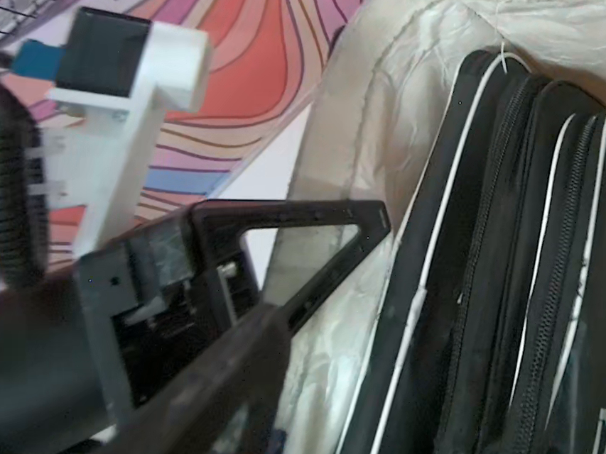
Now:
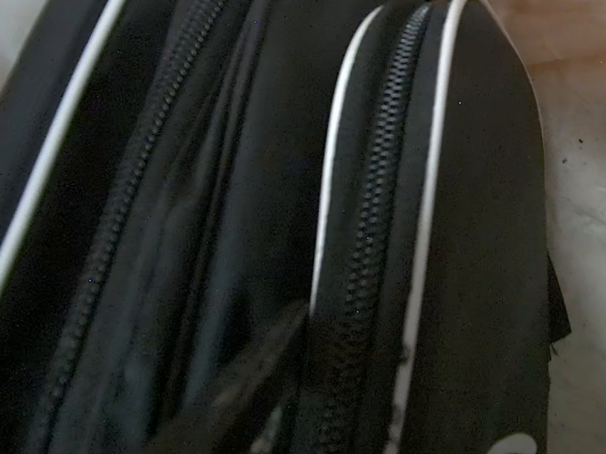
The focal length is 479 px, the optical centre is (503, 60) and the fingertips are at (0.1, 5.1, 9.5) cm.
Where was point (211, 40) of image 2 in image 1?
[515, 128]
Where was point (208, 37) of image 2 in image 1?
[514, 126]
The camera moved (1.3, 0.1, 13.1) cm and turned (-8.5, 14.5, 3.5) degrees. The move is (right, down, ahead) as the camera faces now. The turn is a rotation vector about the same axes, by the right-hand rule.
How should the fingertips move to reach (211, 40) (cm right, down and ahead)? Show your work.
Same point in image 1: (515, 128)
Lens distortion: small
Corrected for the turn = (515, 128) rotated by (8.5, -14.5, -3.5) degrees = (394, 60)
Shift in x = 394 - 211 = 183 px
Pixels from centre = 394 - 503 = -109 px
Depth = (focal length * move right - pixels from centre * move ahead) / shift = (479 * 1.3 - (-109) * 13.1) / 183 = (622.7 - (-1427.9)) / 183 = 2050.6 / 183 = 11.2 cm
Right of the camera = (x - centre x) * depth / focal length = (211 - 503) * 11.2 / 479 = -6.8 cm
Down from the camera = (y - centre y) * depth / focal length = (40 - 60) * 11.2 / 479 = -0.5 cm
Offset = (right, down, depth) - fingertips = (-6.8, -0.5, 11.2) - (0.1, 5.1, 9.5) = (-6.9, -5.6, 1.7) cm
Is that point where the fingertips would close? no
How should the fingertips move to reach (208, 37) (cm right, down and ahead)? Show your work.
Same point in image 1: (514, 126)
Lens distortion: small
Corrected for the turn = (514, 126) rotated by (8.5, -14.5, -3.5) degrees = (393, 58)
Shift in x = 393 - 208 = 185 px
Pixels from centre = 393 - 503 = -110 px
Depth = (focal length * move right - pixels from centre * move ahead) / shift = (479 * 1.3 - (-110) * 13.1) / 185 = (622.7 - (-1441)) / 185 = 2063.7 / 185 = 11.2 cm
Right of the camera = (x - centre x) * depth / focal length = (208 - 503) * 11.2 / 479 = -6.9 cm
Down from the camera = (y - centre y) * depth / focal length = (37 - 60) * 11.2 / 479 = -0.5 cm
Offset = (right, down, depth) - fingertips = (-6.9, -0.5, 11.2) - (0.1, 5.1, 9.5) = (-7.0, -5.6, 1.7) cm
Is that point where the fingertips would close? no
